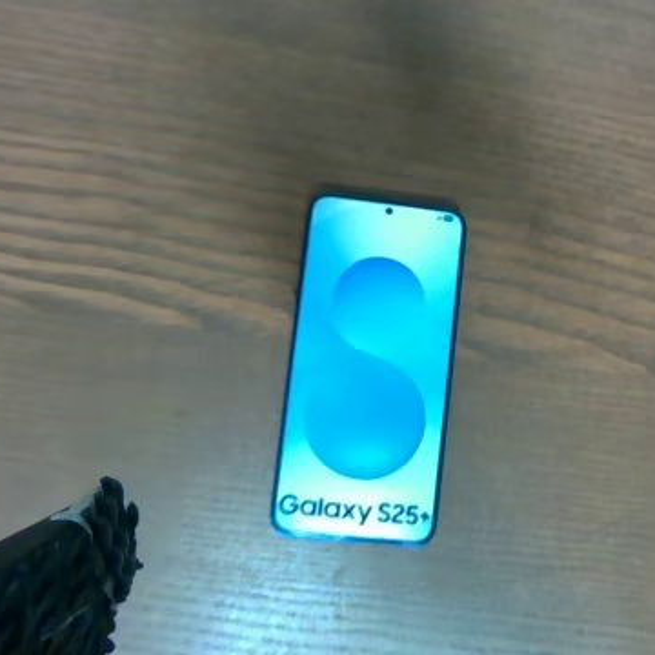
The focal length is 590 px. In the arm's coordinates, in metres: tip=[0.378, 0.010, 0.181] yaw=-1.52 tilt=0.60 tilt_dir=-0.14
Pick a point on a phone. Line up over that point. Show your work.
Phone: pixel (370, 372)
Spot straight below the gripper: (364, 451)
Gap right in the image ~ 0.003 m
Gap up in the image ~ 0.036 m
Image right, in the arm's axes = (cos(yaw), sin(yaw)) = (cos(-1.52), sin(-1.52)) = (0.051, -0.999)
Image up, in the arm's axes = (-sin(yaw), cos(yaw)) = (0.999, 0.051)
Move = gap right * image right + gap up * image up = 0.003 * (0.051, -0.999) + 0.036 * (0.999, 0.051) = (0.036, -0.001) m
Goal = tip + move = (0.378, 0.010) + (0.036, -0.001) = (0.414, 0.009) m
Length of the move = sqrt(0.036**2 + (-0.001)**2) = 0.036 m
Lined up before the move (within 0.02 m)? 0.036 >= 0.02, so no
